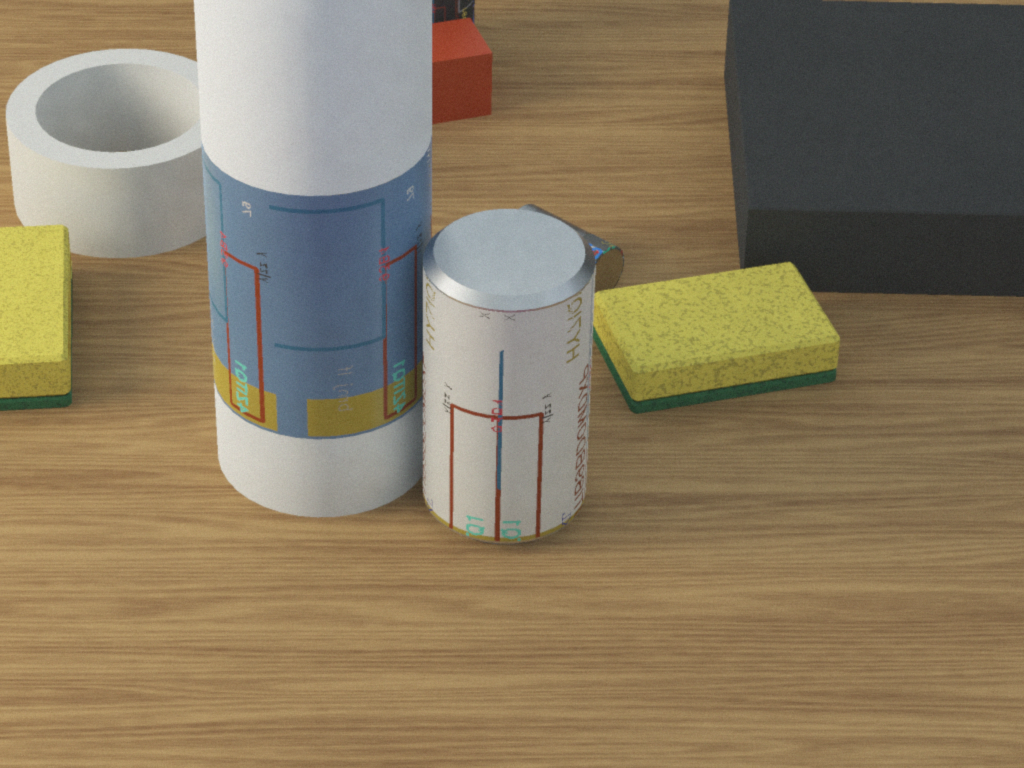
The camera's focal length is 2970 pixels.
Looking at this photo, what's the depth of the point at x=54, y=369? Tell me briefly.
Estimated at 1.24 m.

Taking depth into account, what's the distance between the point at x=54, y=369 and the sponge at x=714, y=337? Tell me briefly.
~0.28 m

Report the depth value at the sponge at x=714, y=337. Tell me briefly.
It's 1.26 m away.

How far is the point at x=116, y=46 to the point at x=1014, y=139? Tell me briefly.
The distance is about 0.45 m.

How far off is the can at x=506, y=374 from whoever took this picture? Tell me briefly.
I'd say 1.13 m.

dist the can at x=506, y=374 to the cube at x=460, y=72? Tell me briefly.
Just about 0.33 m.

